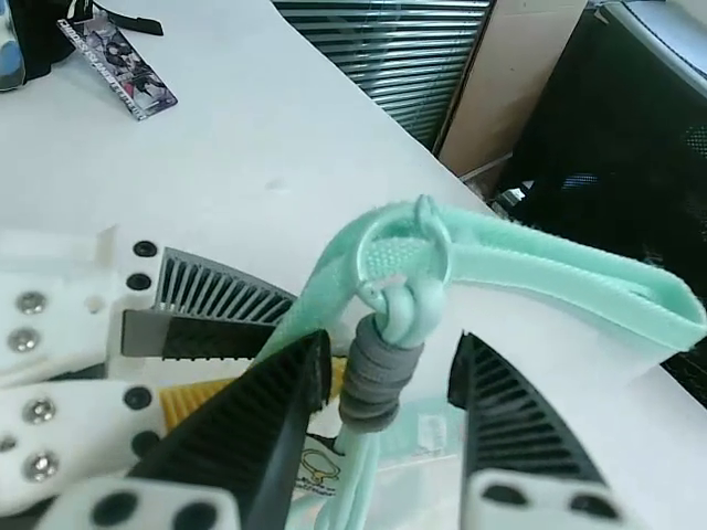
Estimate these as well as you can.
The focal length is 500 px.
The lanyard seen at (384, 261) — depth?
11.9 centimeters
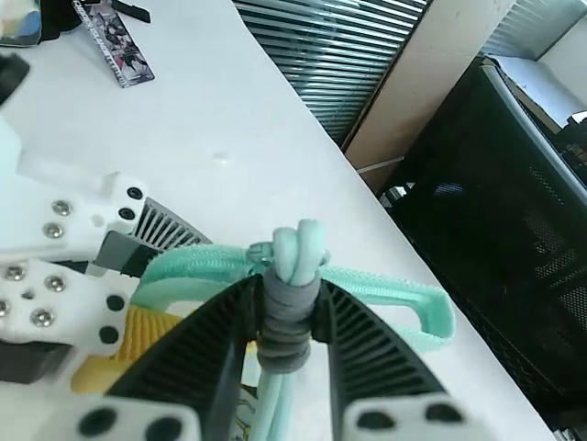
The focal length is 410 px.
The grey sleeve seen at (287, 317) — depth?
12.7 centimeters
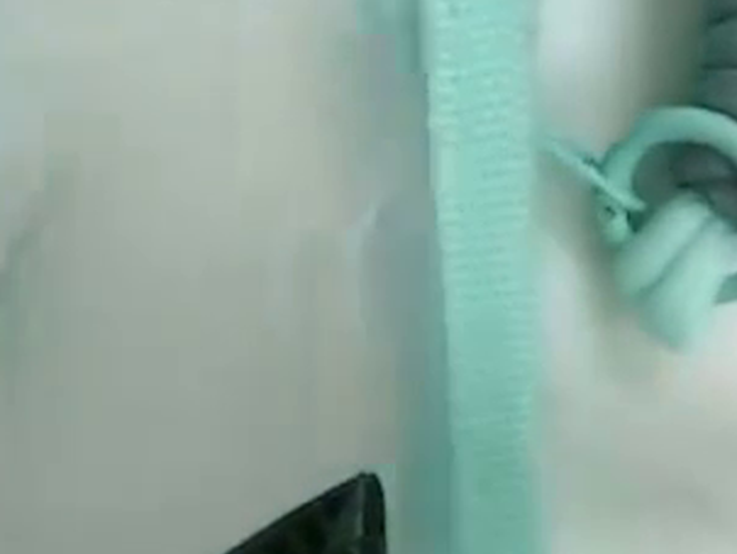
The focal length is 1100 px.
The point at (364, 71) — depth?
15.2 centimeters
